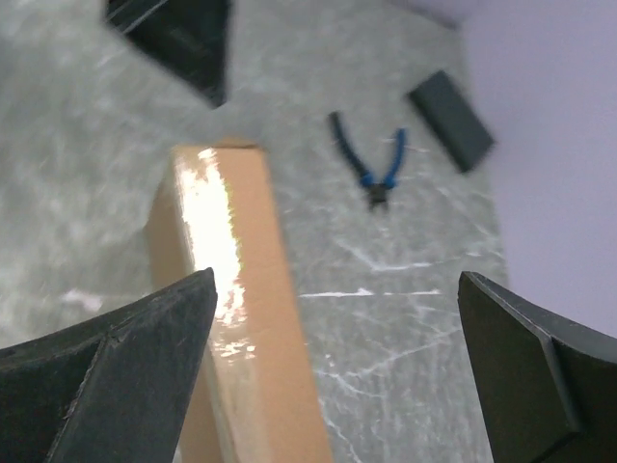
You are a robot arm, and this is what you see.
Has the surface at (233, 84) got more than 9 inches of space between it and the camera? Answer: Yes.
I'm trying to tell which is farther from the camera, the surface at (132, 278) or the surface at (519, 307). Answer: The surface at (132, 278).
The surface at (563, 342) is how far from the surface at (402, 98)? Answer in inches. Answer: 24.7 inches.
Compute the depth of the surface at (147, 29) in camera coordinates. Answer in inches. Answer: 9.2 inches.
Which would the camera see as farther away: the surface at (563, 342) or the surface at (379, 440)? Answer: The surface at (379, 440).
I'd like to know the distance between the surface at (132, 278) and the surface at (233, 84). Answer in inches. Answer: 10.2 inches.
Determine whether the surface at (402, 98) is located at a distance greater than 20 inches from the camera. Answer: Yes.
